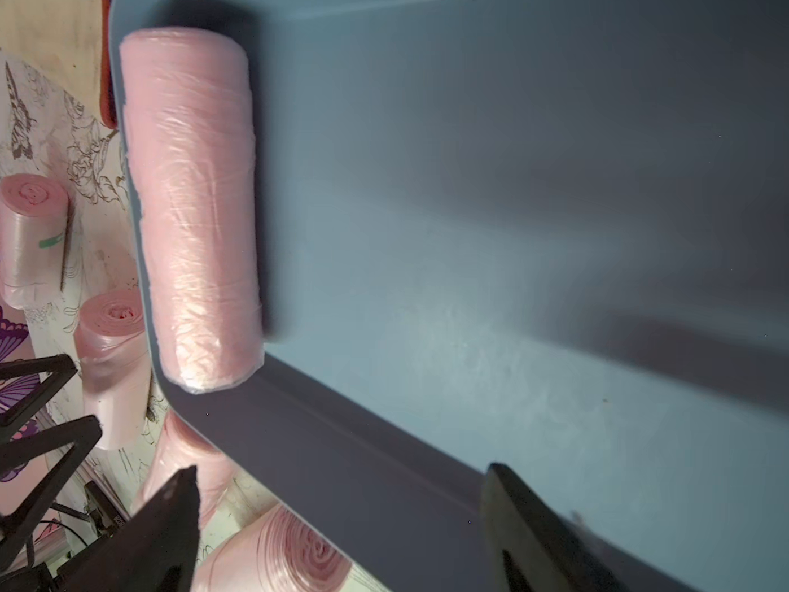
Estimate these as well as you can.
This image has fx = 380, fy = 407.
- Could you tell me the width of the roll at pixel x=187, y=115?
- About 4.6cm
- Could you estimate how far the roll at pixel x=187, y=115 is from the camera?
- About 14.0cm
